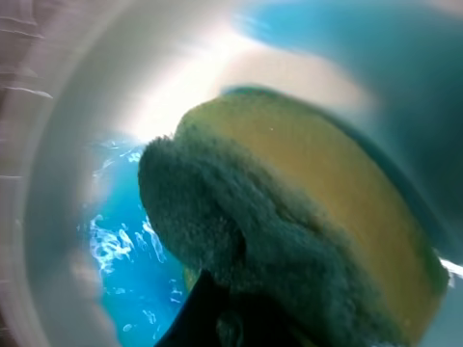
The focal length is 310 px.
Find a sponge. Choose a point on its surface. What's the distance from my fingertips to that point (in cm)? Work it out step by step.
Where the fingertips would meet: pixel (227, 285), depth ≈ 9.5 cm
Sponge: pixel (279, 211), depth ≈ 7.5 cm
Ahead = object depth - fingertip depth = 7.5 - 9.5 = -2.0 cm
Right of the fingertips ≈ 1.3 cm
Down from the fingertips ≈ -2.5 cm
Total distance = sqrt(ahead^2 + right^2 + down^2) = sqrt((-2.0)^2 + 1.3^2 + (-2.5)^2) = 3.5 cm
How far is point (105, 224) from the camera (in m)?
0.099
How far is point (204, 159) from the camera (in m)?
0.079
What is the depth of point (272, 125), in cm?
7.9
